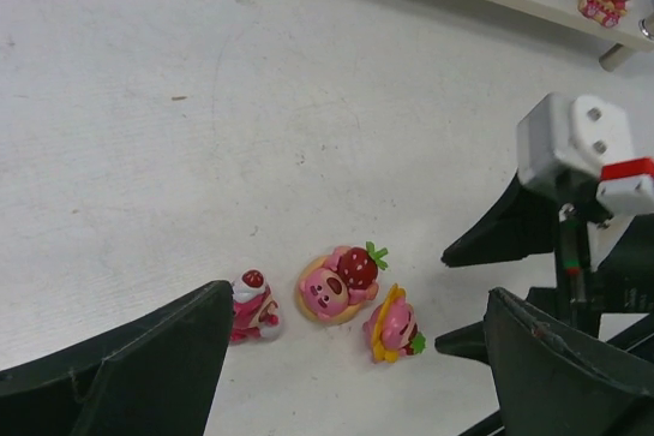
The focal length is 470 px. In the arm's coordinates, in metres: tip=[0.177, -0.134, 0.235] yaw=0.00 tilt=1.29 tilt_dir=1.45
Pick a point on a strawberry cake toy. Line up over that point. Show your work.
Strawberry cake toy: pixel (336, 284)
Spot straight below the gripper: (256, 369)
Offset right in the image ≈ 0.047 m
Offset up in the image ≈ 0.060 m
Image right, in the arm's axes = (cos(yaw), sin(yaw)) = (cos(0.00), sin(0.00)) = (1.000, 0.000)
Image up, in the arm's axes = (-sin(yaw), cos(yaw)) = (0.000, 1.000)
Move = offset right * image right + offset up * image up = 0.047 * (1.000, 0.000) + 0.060 * (0.000, 1.000) = (0.047, 0.060) m
New position = tip + move = (0.177, -0.134) + (0.047, 0.060) = (0.224, -0.074) m
Length of the move = sqrt(0.047^2 + 0.060^2) = 0.076 m
Lined up before the move (within 0.02 m)? 0.076 >= 0.02, so no
